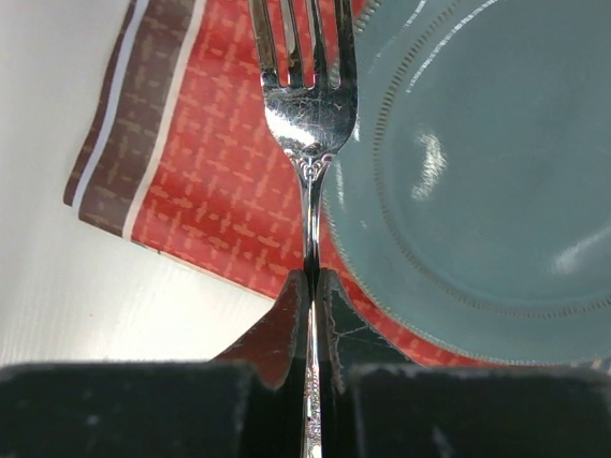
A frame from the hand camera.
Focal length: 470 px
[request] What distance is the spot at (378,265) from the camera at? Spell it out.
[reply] Twenty-three centimetres
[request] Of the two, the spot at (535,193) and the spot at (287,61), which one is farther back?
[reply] The spot at (535,193)
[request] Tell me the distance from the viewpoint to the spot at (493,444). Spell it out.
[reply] Three centimetres
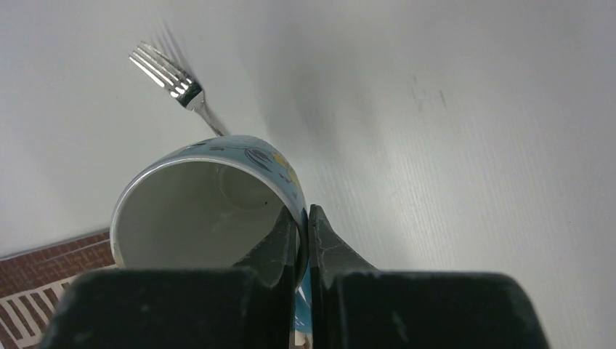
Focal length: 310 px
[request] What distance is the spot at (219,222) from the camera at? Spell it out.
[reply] Nineteen centimetres
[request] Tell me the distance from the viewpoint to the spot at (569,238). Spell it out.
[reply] Twenty-eight centimetres
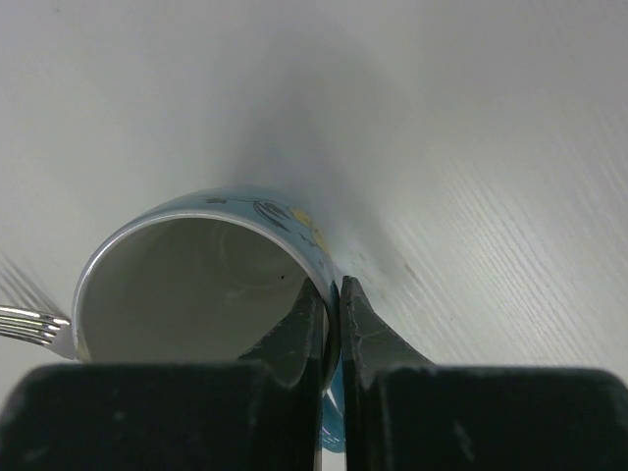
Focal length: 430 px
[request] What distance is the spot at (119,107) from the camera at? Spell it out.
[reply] Twenty-three centimetres
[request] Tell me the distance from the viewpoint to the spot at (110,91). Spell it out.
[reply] Twenty-three centimetres
